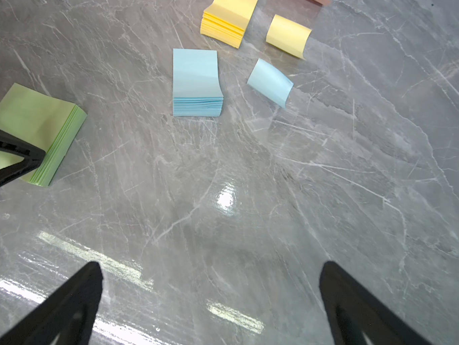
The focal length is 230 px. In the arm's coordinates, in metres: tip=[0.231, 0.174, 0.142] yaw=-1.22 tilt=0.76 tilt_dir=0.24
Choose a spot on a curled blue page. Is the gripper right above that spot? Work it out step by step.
Curled blue page: at (266, 80)
Spot straight below the gripper: (198, 241)
Offset right in the picture ≈ 0.076 m
Offset up in the picture ≈ 0.168 m
Picture right, in the arm's axes = (cos(yaw), sin(yaw)) = (cos(-1.22), sin(-1.22)) = (0.344, -0.939)
Picture up, in the arm's axes = (-sin(yaw), cos(yaw)) = (0.939, 0.344)
Move = offset right × picture right + offset up × picture up = 0.076 × (0.344, -0.939) + 0.168 × (0.939, 0.344) = (0.184, -0.014) m
New position = tip + move = (0.231, 0.174) + (0.184, -0.014) = (0.415, 0.160) m
Length of the move = √(0.184² + (-0.014)²) = 0.185 m
Lined up (within 0.02 m)? 0.185 ≥ 0.02, so no
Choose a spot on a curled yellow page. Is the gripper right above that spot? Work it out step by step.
Curled yellow page: at (288, 35)
Spot straight below the gripper: (198, 241)
Offset right in the picture ≈ 0.111 m
Offset up in the picture ≈ 0.234 m
Picture right, in the arm's axes = (cos(yaw), sin(yaw)) = (cos(-1.22), sin(-1.22)) = (0.344, -0.939)
Picture up, in the arm's axes = (-sin(yaw), cos(yaw)) = (0.939, 0.344)
Move = offset right × picture right + offset up × picture up = 0.111 × (0.344, -0.939) + 0.234 × (0.939, 0.344) = (0.258, -0.024) m
New position = tip + move = (0.231, 0.174) + (0.258, -0.024) = (0.489, 0.150) m
Length of the move = √(0.258² + (-0.024)²) = 0.259 m
Lined up (within 0.02 m)? 0.259 ≥ 0.02, so no
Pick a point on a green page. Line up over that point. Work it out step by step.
Green page: at (29, 115)
Spot straight below the gripper: (198, 241)
Offset right in the picture ≈ -0.170 m
Offset up in the picture ≈ 0.109 m
Picture right, in the arm's axes = (cos(yaw), sin(yaw)) = (cos(-1.22), sin(-1.22)) = (0.344, -0.939)
Picture up, in the arm's axes = (-sin(yaw), cos(yaw)) = (0.939, 0.344)
Move = offset right × picture right + offset up × picture up = -0.170 × (0.344, -0.939) + 0.109 × (0.939, 0.344) = (0.044, 0.197) m
New position = tip + move = (0.231, 0.174) + (0.044, 0.197) = (0.275, 0.371) m
Length of the move = √(0.044² + 0.197²) = 0.202 m
Lined up before moving (within 0.02 m)? 0.202 ≥ 0.02, so no
